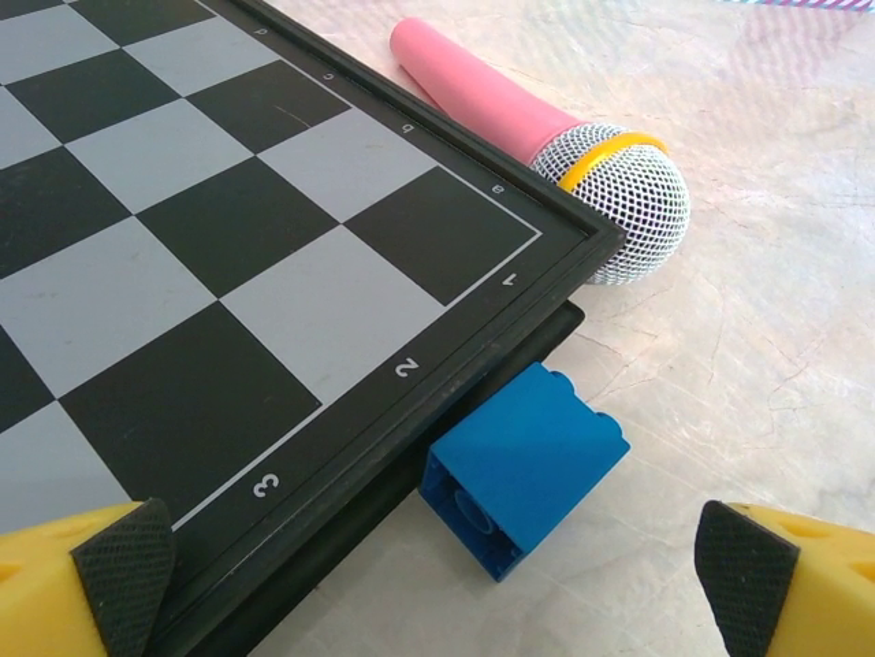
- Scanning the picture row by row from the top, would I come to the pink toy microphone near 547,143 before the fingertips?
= yes
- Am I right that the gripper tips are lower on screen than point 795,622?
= no
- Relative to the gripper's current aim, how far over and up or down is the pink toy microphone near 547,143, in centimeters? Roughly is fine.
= 4 right; 5 up
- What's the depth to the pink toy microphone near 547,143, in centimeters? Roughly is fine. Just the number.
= 18
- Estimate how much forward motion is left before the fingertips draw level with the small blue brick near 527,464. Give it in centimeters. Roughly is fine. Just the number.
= 3
